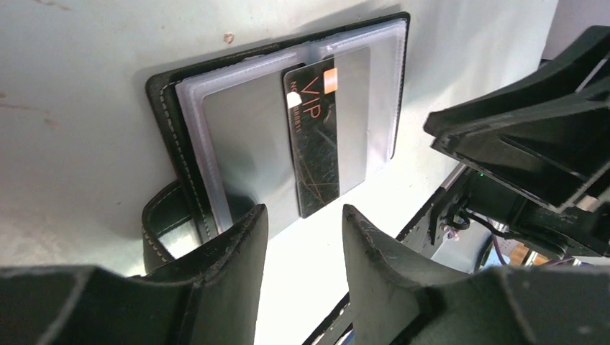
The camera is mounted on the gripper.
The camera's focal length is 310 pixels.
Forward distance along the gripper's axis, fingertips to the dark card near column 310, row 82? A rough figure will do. Roughly 4 cm.
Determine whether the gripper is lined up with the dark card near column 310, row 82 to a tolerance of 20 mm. no
